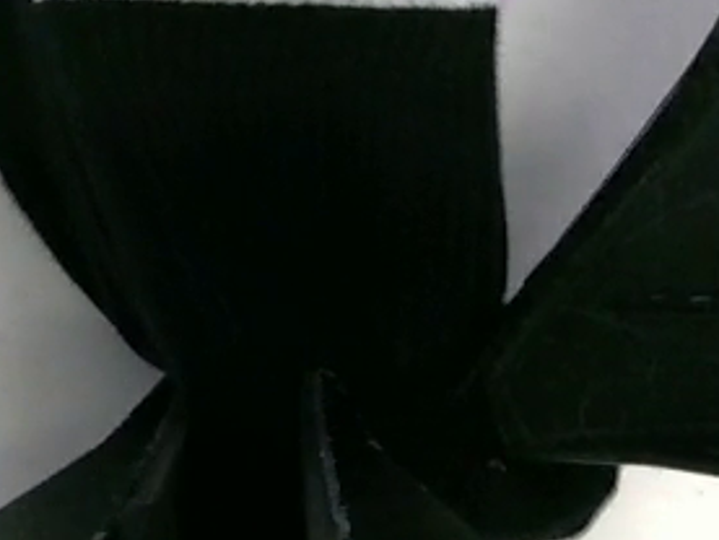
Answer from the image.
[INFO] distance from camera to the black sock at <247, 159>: 15.0 cm
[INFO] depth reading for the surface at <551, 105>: 18.2 cm
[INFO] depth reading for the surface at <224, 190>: 14.9 cm
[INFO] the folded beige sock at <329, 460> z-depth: Folded beige sock not found
